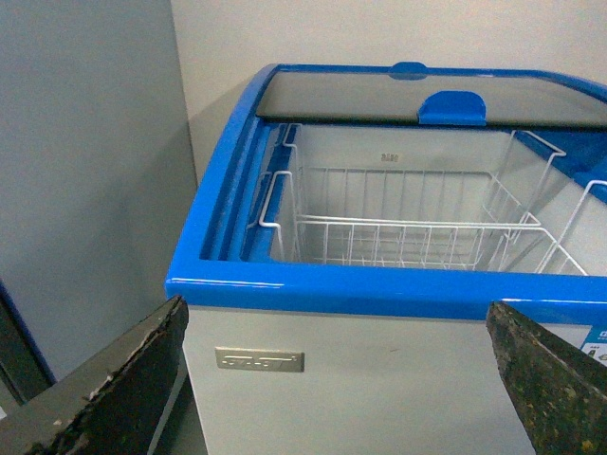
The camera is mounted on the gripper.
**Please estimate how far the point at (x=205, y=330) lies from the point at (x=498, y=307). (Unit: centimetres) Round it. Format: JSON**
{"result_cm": 24}

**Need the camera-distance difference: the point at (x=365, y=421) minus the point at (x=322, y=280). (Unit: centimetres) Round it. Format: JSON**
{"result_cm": 7}

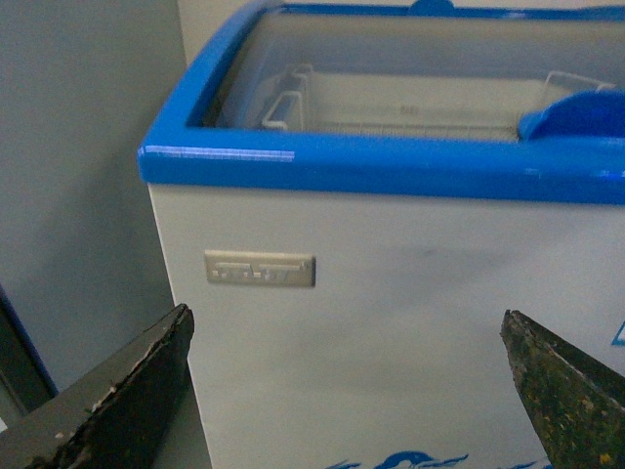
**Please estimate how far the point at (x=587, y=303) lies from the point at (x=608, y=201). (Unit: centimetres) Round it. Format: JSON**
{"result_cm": 7}

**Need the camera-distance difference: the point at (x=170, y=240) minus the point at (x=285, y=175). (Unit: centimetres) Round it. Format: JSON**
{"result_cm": 4}

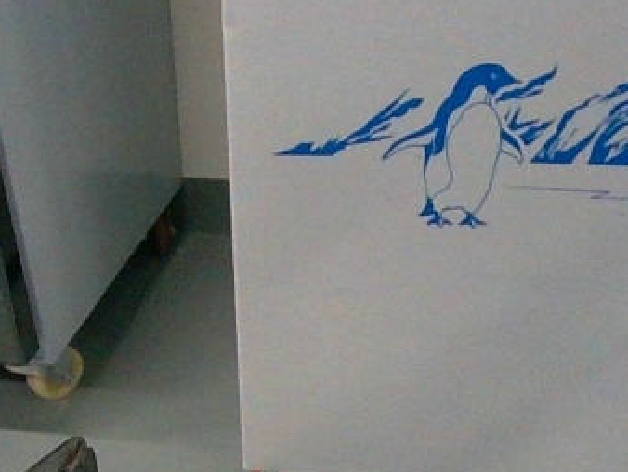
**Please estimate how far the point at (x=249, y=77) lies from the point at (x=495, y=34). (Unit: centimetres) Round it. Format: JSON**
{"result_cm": 17}

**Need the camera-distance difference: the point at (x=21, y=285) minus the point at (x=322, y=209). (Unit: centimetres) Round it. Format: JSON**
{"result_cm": 13}

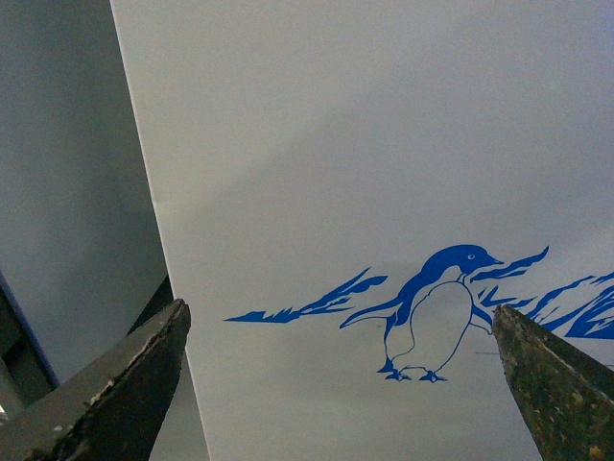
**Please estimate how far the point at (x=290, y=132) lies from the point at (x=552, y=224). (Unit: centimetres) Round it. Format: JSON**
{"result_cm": 16}

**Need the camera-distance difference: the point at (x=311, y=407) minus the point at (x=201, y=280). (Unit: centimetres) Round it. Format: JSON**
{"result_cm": 6}

